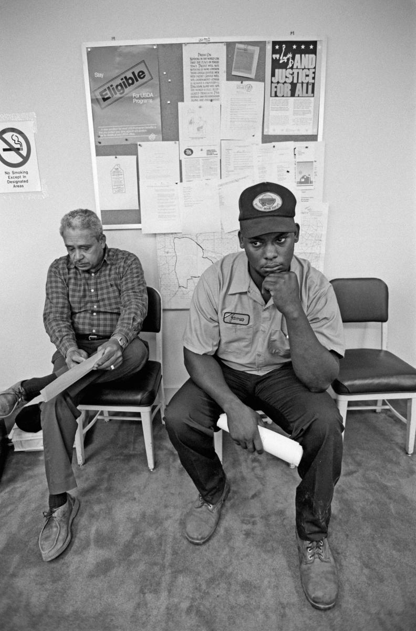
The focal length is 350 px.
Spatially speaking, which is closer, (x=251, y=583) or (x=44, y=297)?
(x=251, y=583)

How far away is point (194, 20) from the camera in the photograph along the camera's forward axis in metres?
1.95

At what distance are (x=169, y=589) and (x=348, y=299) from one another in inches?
67.6

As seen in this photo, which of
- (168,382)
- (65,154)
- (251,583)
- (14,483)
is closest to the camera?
(251,583)

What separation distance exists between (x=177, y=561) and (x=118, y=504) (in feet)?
1.35

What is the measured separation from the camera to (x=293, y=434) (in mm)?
1281

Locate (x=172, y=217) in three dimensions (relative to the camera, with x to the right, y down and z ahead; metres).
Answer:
(-0.22, -0.61, 2.17)

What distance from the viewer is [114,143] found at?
6.82 feet

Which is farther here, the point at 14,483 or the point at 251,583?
the point at 14,483

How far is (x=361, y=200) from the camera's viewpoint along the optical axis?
85.4 inches

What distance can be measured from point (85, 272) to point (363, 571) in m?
1.79

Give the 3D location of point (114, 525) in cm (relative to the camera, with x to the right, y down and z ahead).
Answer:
(-40, 89, 147)

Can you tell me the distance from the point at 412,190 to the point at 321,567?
6.91ft

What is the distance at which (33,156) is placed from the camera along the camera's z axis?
2.10 metres

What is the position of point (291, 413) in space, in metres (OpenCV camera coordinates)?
(0.32, 0.37, 1.32)

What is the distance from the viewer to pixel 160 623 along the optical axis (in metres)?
1.10

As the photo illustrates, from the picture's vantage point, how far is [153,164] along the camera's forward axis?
2.10 m

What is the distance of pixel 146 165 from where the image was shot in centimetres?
210

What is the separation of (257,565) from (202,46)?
254 cm

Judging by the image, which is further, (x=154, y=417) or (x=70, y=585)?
(x=154, y=417)

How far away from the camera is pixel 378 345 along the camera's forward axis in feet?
7.93

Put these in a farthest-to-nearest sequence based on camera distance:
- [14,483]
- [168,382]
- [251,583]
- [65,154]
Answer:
[168,382] > [65,154] > [14,483] > [251,583]

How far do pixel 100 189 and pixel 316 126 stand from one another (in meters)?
1.36
